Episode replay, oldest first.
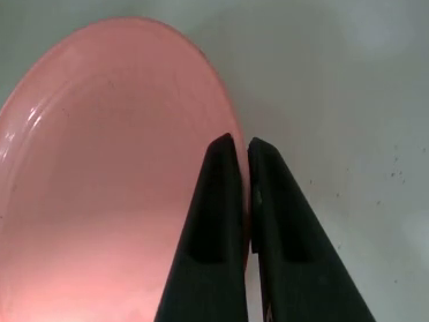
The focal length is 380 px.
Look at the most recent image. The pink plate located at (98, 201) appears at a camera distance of 16.8 cm.
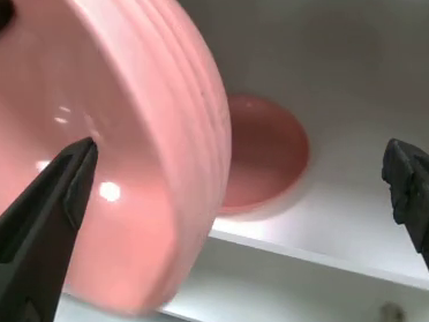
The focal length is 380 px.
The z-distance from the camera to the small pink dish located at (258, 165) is 36.0 cm.
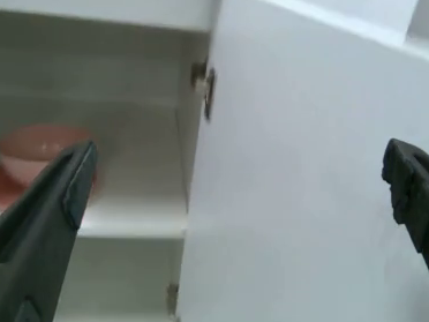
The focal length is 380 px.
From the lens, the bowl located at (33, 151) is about 61.8 cm away.
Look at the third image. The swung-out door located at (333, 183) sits 22.6 cm from the camera.
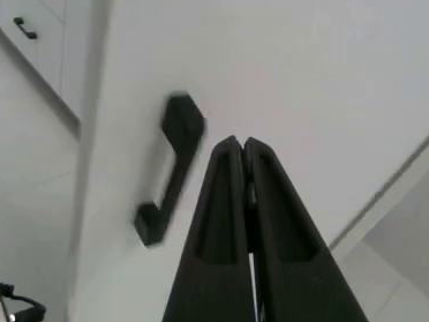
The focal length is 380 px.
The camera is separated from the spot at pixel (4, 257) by 78.0 cm.
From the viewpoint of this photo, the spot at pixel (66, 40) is 106.1 cm away.
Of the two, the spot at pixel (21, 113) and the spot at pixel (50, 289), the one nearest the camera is the spot at pixel (50, 289).
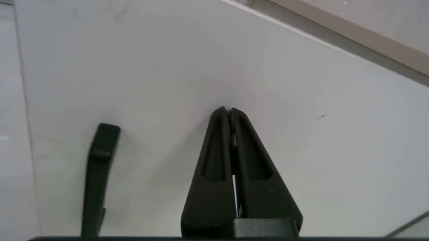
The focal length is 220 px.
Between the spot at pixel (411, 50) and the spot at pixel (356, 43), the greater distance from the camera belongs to the spot at pixel (356, 43).
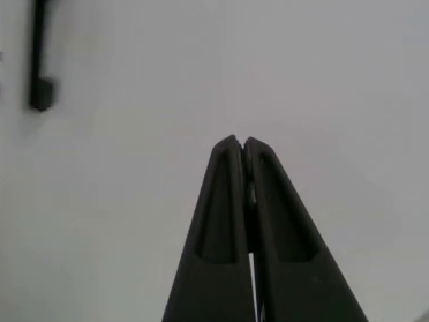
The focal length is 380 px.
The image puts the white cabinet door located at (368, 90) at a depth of 32.3 cm.
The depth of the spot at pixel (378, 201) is 33.2 cm.
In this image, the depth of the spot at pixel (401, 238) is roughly 32.3 cm.
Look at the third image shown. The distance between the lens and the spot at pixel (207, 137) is 44.5 cm.
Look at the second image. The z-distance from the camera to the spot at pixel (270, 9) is 55.2 cm.
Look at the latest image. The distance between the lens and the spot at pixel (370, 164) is 33.2 cm.
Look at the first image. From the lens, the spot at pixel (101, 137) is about 16.9 cm away.
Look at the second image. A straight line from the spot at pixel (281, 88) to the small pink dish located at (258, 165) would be 13.2 cm long.
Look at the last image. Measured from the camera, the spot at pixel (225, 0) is 43.2 cm away.
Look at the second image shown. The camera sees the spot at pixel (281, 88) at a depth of 44.8 cm.
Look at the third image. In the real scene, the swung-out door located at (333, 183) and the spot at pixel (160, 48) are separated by 70.9 cm, point to point.
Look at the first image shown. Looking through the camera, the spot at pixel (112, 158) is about 16.5 cm away.
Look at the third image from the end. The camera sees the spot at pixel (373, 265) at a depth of 107.0 cm.
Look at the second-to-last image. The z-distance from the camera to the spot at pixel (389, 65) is 27.4 cm.
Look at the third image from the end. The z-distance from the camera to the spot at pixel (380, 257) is 109.3 cm.
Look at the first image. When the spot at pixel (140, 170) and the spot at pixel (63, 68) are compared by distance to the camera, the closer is the spot at pixel (140, 170).
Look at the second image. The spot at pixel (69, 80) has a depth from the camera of 19.5 cm.
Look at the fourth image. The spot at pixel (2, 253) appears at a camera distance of 78.8 cm.
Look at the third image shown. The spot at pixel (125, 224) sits 54.4 cm from the camera.
